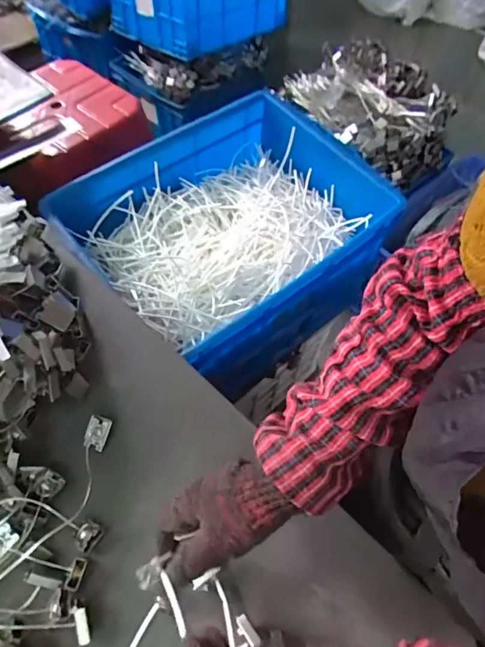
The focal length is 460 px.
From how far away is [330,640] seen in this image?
44.7cm

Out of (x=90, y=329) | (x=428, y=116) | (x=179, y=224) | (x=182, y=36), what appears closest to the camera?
(x=90, y=329)

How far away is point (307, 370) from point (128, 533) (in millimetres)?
917

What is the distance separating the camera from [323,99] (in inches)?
53.44

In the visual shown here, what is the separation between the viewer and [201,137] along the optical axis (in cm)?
98.5

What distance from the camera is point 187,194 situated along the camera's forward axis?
92.7 centimetres

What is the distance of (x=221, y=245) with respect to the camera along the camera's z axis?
883mm

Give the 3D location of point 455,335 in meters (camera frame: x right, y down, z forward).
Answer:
(0.161, 0.009, 0.344)

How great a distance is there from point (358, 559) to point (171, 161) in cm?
80.1

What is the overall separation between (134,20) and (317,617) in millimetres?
1915

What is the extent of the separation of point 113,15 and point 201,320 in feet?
5.05

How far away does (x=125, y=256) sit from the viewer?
87.9 centimetres

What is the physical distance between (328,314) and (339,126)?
2.074 feet

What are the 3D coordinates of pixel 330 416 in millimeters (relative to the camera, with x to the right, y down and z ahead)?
(71, 75, 369)

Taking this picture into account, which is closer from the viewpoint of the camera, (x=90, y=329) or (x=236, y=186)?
(x=90, y=329)

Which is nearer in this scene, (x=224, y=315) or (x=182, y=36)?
(x=224, y=315)

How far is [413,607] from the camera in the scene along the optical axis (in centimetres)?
45.4

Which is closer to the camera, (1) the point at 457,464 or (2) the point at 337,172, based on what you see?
(1) the point at 457,464

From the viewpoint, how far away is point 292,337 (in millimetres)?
1012

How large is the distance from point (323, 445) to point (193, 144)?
799 millimetres

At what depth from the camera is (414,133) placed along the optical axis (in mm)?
1310

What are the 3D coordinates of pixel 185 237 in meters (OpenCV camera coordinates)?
(-0.111, -0.168, 0.895)

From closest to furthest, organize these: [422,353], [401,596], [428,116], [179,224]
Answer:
[422,353] → [401,596] → [179,224] → [428,116]
